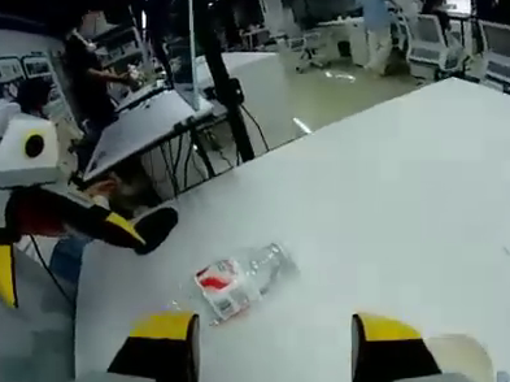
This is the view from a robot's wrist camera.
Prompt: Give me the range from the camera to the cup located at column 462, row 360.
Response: Roughly 17.2cm from the viewpoint.

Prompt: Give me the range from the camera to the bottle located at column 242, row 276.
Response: Roughly 27.3cm from the viewpoint.

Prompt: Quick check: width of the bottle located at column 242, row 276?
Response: About 5.6cm across.

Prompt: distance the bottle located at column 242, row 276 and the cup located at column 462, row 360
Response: It comes to 24.5cm.

